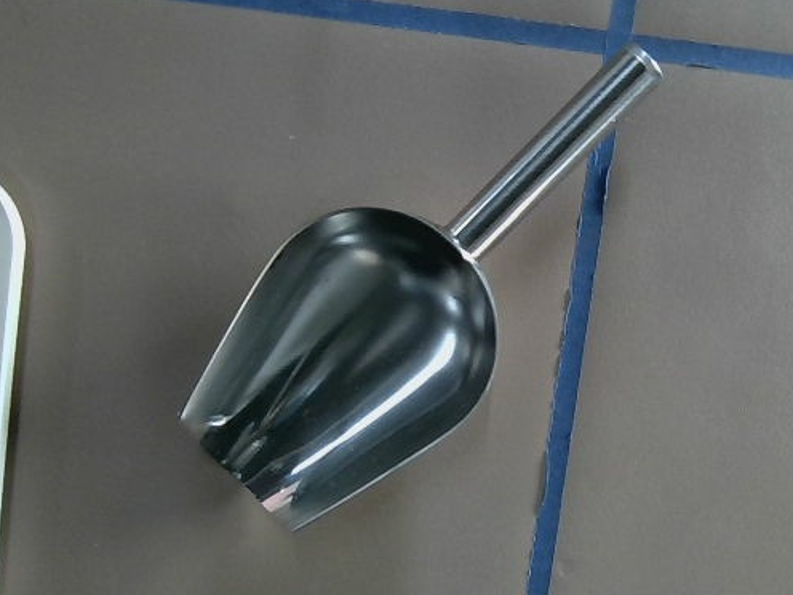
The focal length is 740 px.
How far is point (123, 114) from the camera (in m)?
0.320
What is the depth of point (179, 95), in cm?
31.9
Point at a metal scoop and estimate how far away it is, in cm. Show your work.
Position in the image: (352, 352)
Edge pixels: (232, 472), (648, 56)
Apparent span = √((648 − 232)² + (472 − 56)²) = 588 px
Actual span ≈ 23.8 cm
Depth = focal length × actual span ÷ apparent span = 740 × 23.8 ÷ 588 = 30.0 cm
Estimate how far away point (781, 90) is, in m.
0.314
